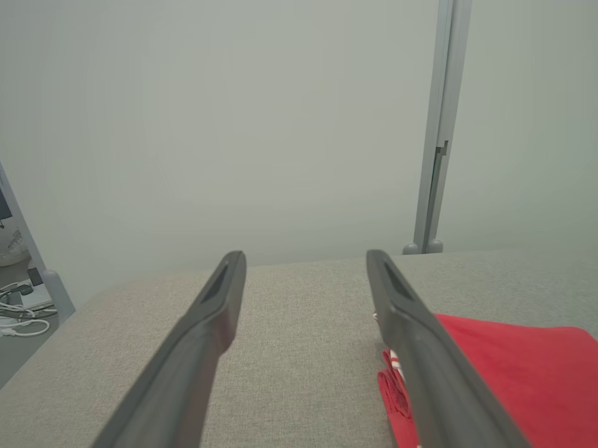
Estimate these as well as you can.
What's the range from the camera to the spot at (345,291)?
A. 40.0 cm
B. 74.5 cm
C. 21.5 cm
A
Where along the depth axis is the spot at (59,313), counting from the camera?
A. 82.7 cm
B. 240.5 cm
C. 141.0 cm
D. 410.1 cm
A
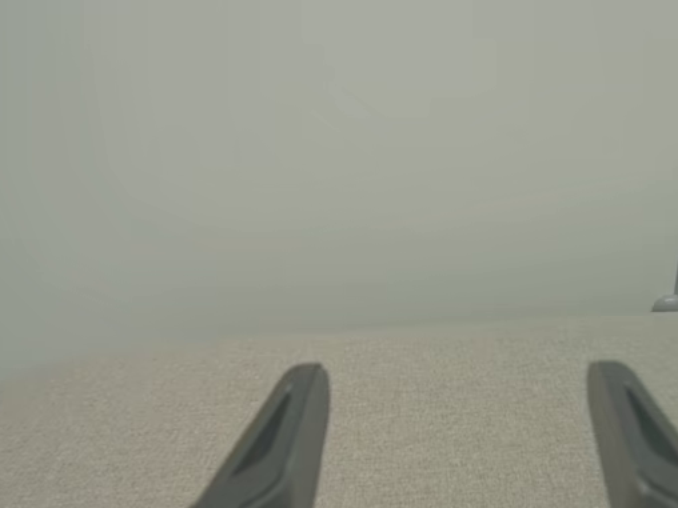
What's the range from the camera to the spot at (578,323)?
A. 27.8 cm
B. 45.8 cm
B
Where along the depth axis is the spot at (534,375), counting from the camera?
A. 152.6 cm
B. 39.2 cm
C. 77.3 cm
B
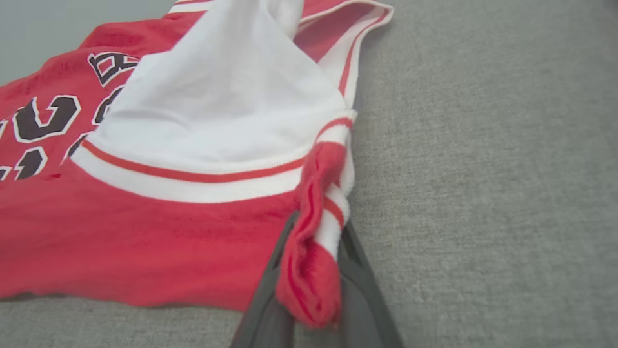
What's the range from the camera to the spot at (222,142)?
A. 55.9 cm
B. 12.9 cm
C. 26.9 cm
B
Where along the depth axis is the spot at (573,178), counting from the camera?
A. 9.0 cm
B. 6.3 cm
A
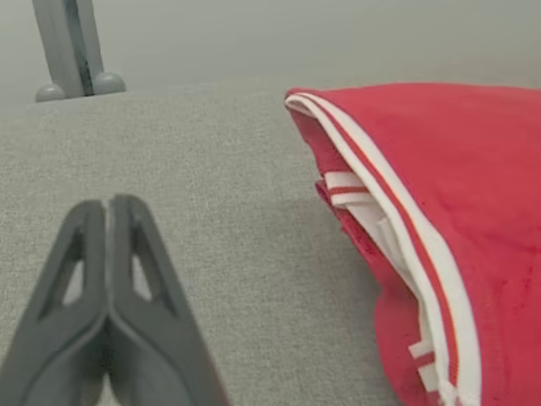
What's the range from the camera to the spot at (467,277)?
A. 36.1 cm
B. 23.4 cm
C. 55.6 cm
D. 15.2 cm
B
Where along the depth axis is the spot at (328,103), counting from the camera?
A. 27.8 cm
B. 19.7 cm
A
